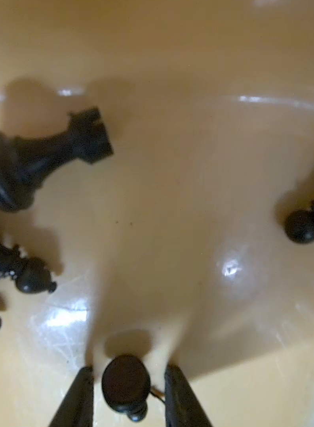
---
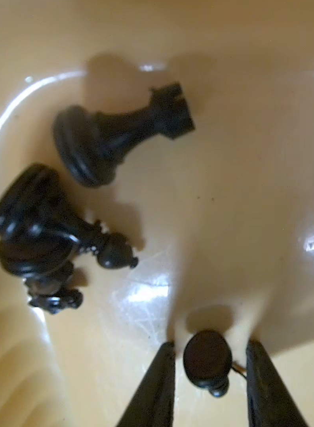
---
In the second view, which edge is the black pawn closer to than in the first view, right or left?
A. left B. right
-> B
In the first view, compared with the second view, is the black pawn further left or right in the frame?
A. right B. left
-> B
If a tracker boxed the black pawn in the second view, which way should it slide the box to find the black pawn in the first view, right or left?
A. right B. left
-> B
